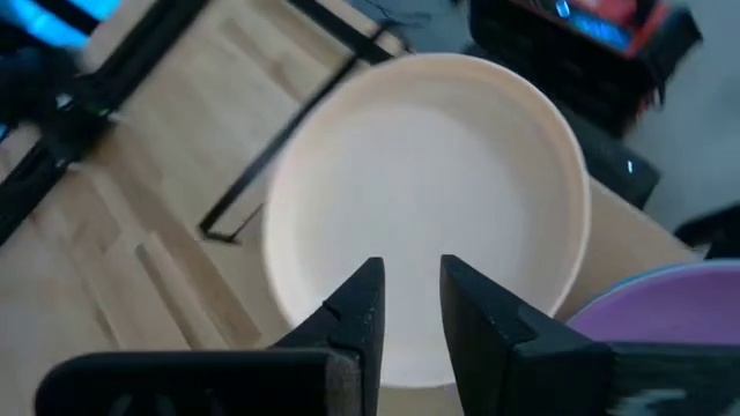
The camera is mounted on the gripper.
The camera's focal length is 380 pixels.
<question>Tell me how much farther the gripper must advance to line up with the plate at pixel (430, 169).
1: 13.9 cm 2: 99.3 cm 3: 26.8 cm 4: 51.5 cm</question>
<answer>1</answer>
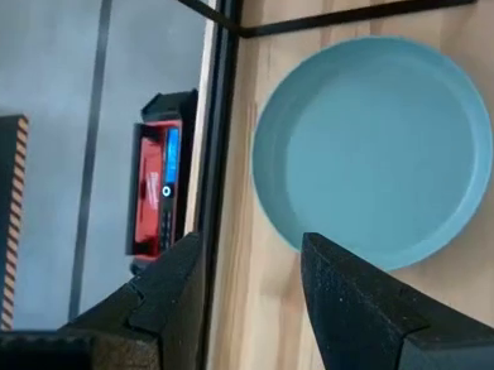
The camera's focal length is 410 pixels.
<question>Tell me how much farther the gripper must advance to line up with the teal plate at pixel (374, 145).
1: 67.9 cm 2: 32.5 cm 3: 22.5 cm 4: 47.0 cm</question>
<answer>3</answer>
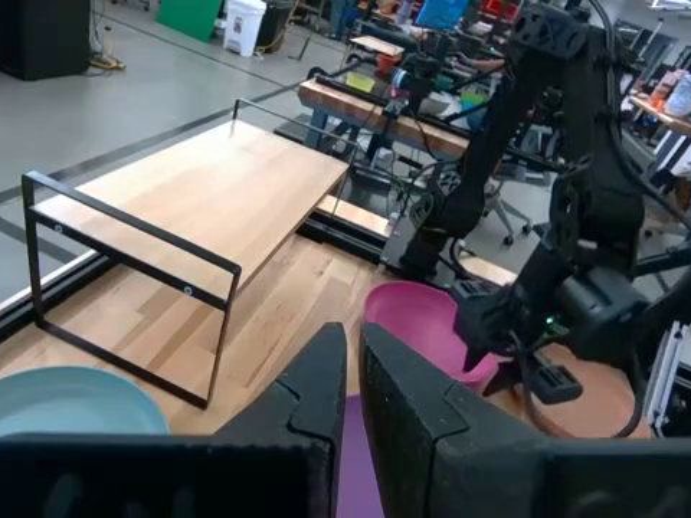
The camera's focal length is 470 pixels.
<question>Tell me how much farther the gripper must advance to line up with the pale teal plate at pixel (82, 400).
1: 18.6 cm 2: 26.1 cm 3: 36.7 cm</question>
<answer>2</answer>
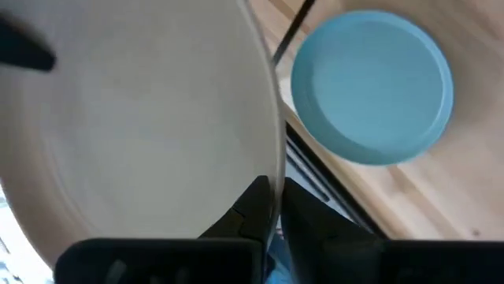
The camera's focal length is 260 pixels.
<question>Tell me how much farther the gripper must advance to line up with the plate at pixel (372, 83).
1: 20.6 cm 2: 10.3 cm</question>
<answer>1</answer>
